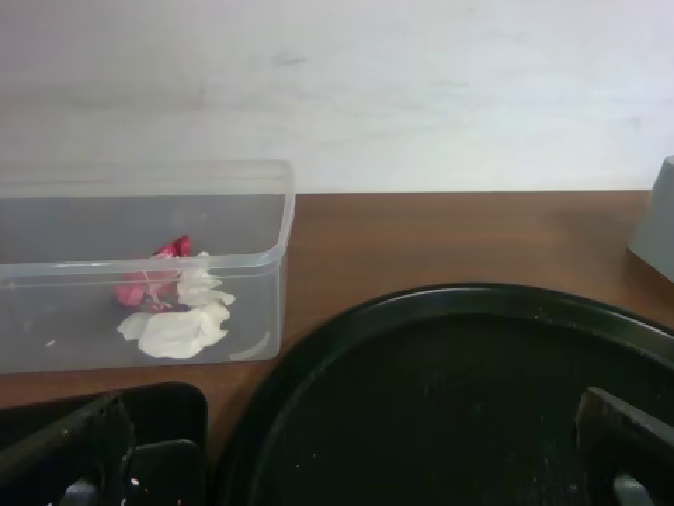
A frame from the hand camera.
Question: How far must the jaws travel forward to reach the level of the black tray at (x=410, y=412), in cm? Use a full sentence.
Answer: The remaining forward travel before the fingers are even with the black tray at (x=410, y=412) is 15.2 cm.

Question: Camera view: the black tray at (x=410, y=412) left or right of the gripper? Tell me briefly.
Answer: The black tray at (x=410, y=412) lies to the gripper's right.

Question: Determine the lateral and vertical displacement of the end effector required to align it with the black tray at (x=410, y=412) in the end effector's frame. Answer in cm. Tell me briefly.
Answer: The gripper should go 3.5 cm right and 15.2 cm down.

